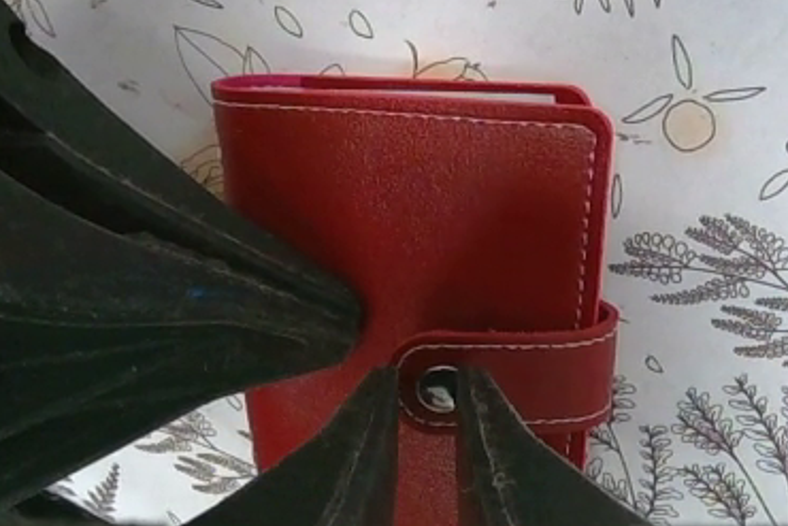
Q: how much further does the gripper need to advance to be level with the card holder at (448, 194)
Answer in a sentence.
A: The axial distance from the jaws to the card holder at (448, 194) is 1.0in.
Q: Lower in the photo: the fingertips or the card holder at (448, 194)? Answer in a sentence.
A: The fingertips are lower in the photo.
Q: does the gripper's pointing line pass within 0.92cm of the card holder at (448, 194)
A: No.
